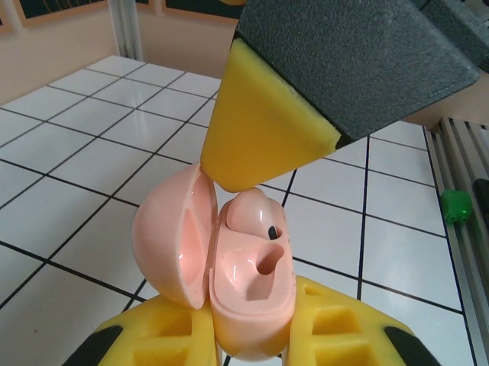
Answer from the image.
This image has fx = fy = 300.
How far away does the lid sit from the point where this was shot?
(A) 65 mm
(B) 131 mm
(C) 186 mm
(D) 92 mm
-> A
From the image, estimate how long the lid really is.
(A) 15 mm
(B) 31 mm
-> B
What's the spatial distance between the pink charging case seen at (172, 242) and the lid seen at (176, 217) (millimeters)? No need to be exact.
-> 6 mm.
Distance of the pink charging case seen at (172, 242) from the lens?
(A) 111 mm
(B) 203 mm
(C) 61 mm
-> C
